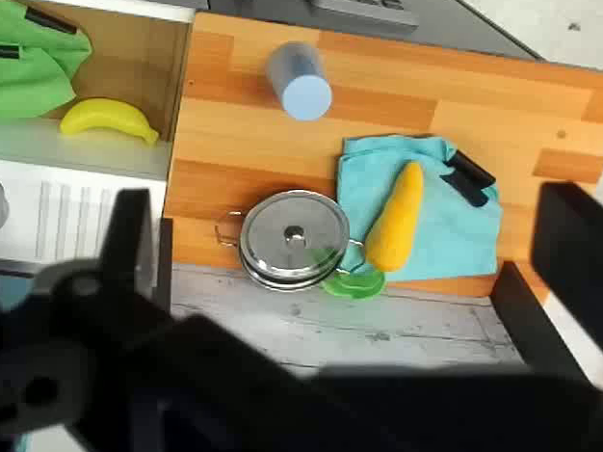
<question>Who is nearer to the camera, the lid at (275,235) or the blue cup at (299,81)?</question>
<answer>blue cup</answer>
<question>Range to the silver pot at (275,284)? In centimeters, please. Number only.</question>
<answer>66.1</answer>
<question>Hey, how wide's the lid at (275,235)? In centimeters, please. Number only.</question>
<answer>10.1</answer>
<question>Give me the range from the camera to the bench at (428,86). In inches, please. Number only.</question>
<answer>24.1</answer>
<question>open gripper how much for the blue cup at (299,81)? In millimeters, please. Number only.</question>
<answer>41</answer>
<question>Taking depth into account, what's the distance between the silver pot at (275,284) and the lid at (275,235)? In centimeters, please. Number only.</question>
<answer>4.7</answer>
